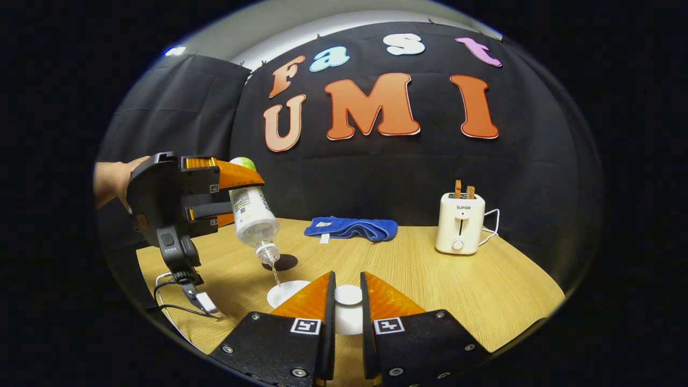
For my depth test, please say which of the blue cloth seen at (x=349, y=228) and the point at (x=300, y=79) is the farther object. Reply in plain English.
My answer is the point at (x=300, y=79).

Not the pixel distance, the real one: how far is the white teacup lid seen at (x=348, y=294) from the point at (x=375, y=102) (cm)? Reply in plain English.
Best guess: 61.3 cm.

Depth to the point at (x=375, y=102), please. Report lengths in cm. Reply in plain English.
50.1 cm.

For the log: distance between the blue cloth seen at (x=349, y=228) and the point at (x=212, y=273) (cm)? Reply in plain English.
It comes to 42.8 cm.

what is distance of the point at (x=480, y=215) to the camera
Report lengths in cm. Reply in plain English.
I'd say 28.4 cm.

